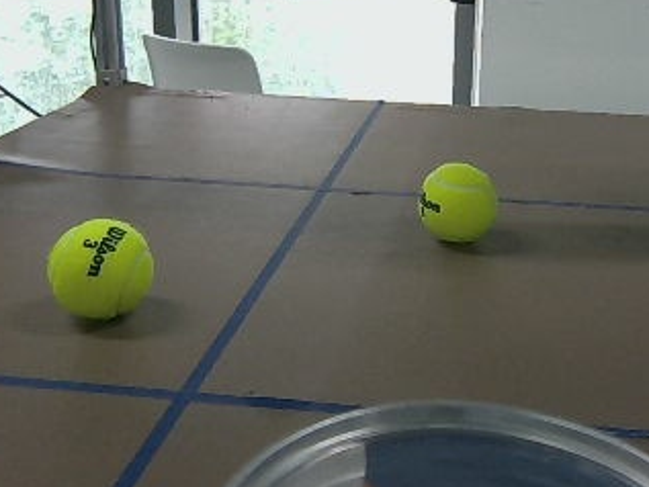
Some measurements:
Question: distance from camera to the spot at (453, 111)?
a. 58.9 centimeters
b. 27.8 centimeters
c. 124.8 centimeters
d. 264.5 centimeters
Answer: c. 124.8 centimeters

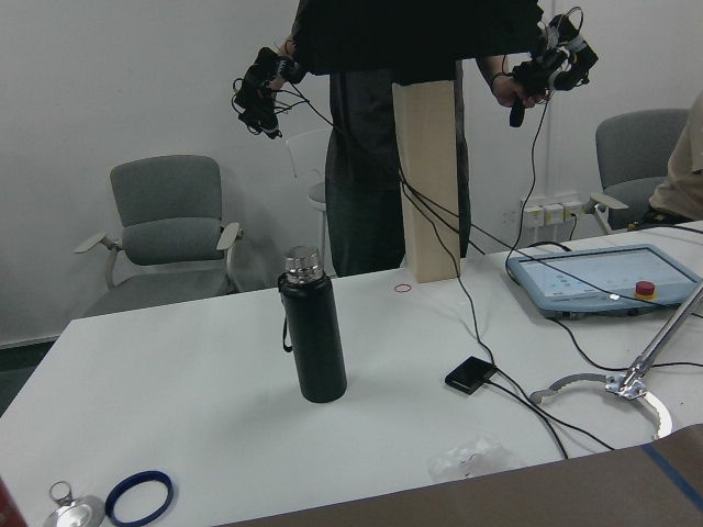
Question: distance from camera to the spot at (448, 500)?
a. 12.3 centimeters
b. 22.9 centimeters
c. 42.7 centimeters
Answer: c. 42.7 centimeters

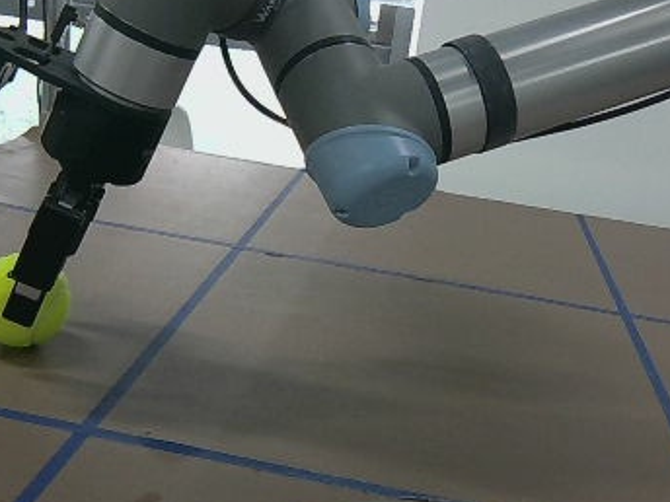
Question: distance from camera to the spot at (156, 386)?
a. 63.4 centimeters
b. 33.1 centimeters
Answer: a. 63.4 centimeters

